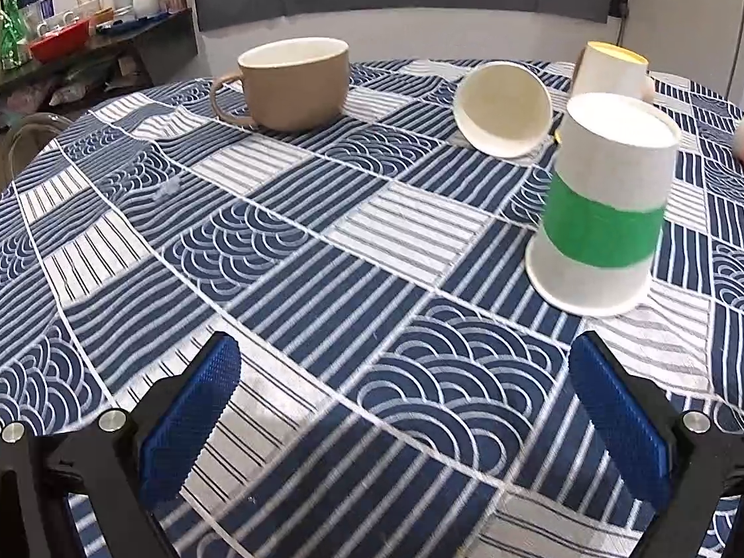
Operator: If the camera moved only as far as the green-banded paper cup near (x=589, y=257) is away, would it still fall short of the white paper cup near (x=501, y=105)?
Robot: Yes.
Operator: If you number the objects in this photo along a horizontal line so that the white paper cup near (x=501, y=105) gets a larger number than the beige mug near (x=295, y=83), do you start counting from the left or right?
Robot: Left.
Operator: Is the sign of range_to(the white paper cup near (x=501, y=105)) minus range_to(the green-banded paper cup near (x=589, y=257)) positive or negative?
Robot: Positive.
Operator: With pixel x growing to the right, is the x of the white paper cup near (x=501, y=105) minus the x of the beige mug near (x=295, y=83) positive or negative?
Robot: Positive.
